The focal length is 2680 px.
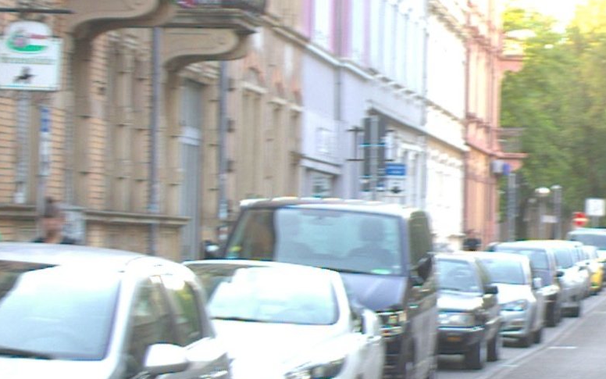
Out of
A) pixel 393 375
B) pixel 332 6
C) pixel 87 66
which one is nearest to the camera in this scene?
pixel 393 375

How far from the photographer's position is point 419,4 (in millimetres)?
64179

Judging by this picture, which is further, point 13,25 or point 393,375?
point 13,25

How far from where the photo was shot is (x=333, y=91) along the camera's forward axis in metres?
50.9

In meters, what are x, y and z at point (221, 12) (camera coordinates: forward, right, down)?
(36.67, -1.12, -2.39)

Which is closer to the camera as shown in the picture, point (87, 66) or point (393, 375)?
point (393, 375)

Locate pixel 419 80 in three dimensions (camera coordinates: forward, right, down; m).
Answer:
(64.79, 2.83, -2.63)

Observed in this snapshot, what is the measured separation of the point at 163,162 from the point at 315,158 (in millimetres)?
12927

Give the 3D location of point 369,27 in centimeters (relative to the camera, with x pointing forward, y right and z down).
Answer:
(5507, 138, -330)

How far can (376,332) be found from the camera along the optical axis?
19.3 m

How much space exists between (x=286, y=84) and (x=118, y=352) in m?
31.5

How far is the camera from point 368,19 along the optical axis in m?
55.1

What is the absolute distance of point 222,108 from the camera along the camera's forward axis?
134 ft

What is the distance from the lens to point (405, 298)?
75.4ft

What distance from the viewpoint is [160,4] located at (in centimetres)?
3121

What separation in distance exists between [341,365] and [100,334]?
18.9ft

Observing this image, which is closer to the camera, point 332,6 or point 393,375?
point 393,375

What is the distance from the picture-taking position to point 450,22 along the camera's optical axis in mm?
71955

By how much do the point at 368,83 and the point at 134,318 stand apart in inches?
1668

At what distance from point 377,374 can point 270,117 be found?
2458 cm

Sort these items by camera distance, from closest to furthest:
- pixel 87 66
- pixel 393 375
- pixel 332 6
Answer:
pixel 393 375
pixel 87 66
pixel 332 6

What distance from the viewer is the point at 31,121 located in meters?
28.6

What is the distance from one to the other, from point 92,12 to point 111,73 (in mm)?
1479
